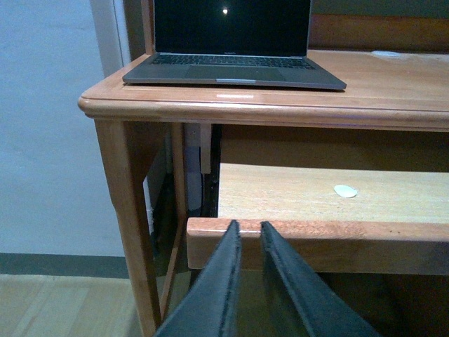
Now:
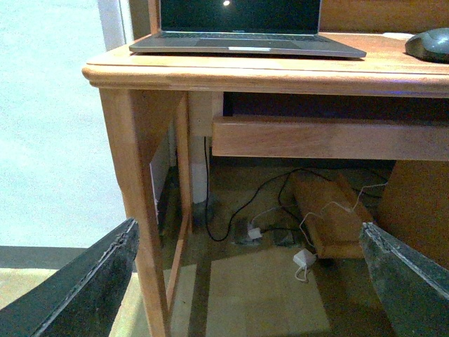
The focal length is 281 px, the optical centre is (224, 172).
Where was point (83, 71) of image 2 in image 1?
[79, 104]
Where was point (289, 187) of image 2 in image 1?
hidden
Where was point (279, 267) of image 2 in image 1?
hidden
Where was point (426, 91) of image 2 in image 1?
[399, 125]
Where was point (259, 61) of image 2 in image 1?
[245, 94]
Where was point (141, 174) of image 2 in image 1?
[134, 195]
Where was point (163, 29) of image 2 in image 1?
[157, 50]
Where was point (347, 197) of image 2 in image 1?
hidden
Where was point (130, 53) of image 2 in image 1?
[124, 83]
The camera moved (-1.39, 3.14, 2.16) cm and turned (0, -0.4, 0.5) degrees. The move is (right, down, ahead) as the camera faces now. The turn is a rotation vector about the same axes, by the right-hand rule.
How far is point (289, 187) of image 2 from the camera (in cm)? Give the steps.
Same point in image 1: hidden, so can't triangulate
Estimated depth ~ 145.8 cm
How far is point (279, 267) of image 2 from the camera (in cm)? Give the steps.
Same point in image 1: hidden, so can't triangulate
Estimated depth ~ 101.8 cm
